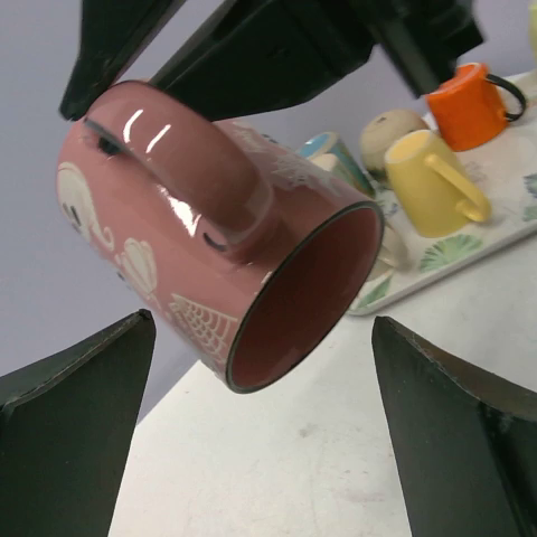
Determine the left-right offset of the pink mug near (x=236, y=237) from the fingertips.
0.5 cm to the left
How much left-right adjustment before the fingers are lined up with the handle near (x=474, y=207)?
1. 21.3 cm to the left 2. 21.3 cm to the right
2. 21.3 cm to the right
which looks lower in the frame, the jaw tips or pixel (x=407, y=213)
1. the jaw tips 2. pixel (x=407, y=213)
1. the jaw tips
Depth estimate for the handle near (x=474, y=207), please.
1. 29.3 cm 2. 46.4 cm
2. 46.4 cm
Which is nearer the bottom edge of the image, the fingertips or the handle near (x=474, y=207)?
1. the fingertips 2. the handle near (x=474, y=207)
1. the fingertips
